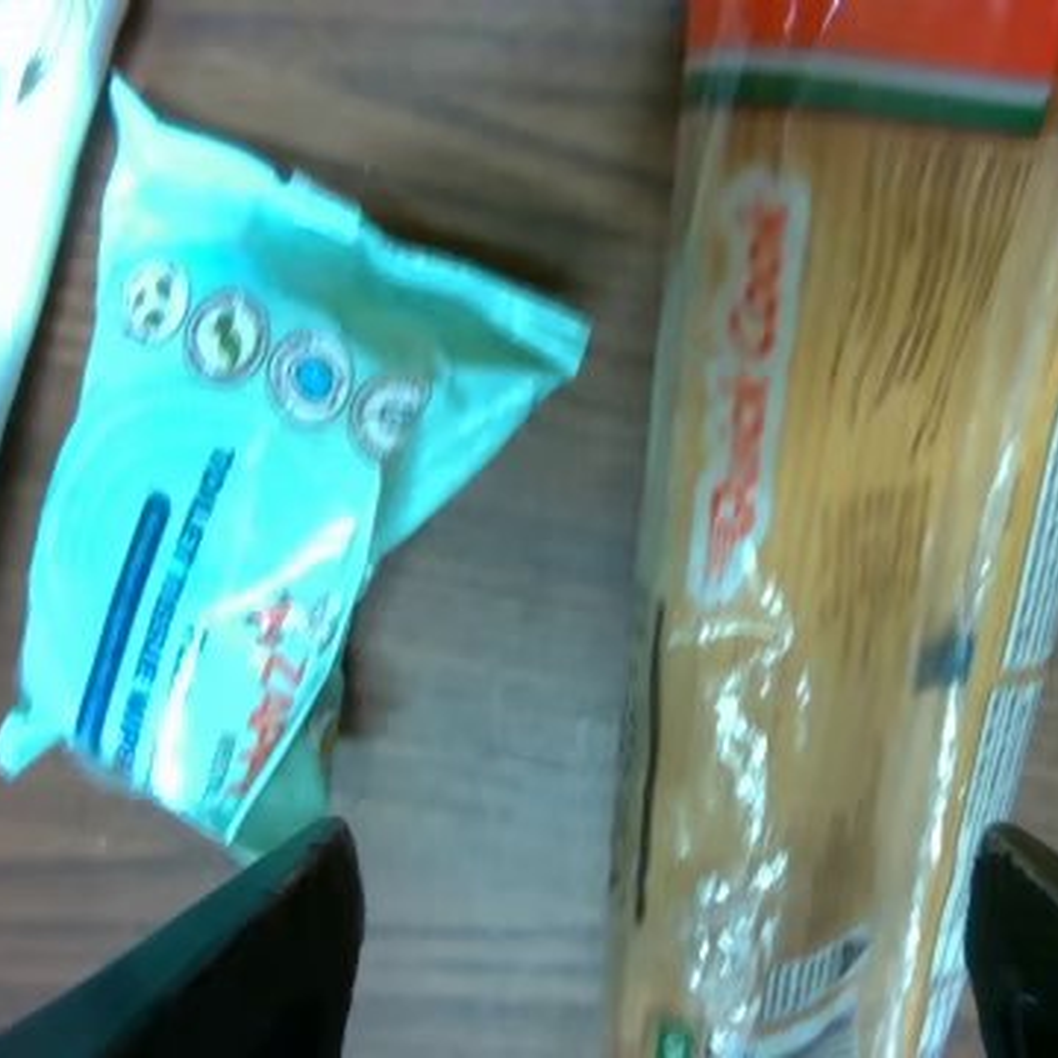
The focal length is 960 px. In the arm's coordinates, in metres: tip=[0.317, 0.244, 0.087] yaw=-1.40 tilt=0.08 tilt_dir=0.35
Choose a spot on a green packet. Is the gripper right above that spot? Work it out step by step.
Green packet: at (327, 365)
Going straight down, the gripper lands at: (671, 540)
Offset right in the image ≈ -0.051 m
Offset up in the image ≈ 0.039 m
Image right, in the arm's axes = (cos(yaw), sin(yaw)) = (cos(-1.40), sin(-1.40)) = (0.170, -0.985)
Image up, in the arm's axes = (-sin(yaw), cos(yaw)) = (0.985, 0.170)
Move = offset right · image right + offset up · image up = -0.051 · (0.170, -0.985) + 0.039 · (0.985, 0.170) = (0.030, 0.057) m
Target = tip + move = (0.317, 0.244) + (0.030, 0.057) = (0.347, 0.301) m
Distance to move = √(0.030² + 0.057²) = 0.064 m
Lined up (within 0.02 m)? 0.064 ≥ 0.02, so no
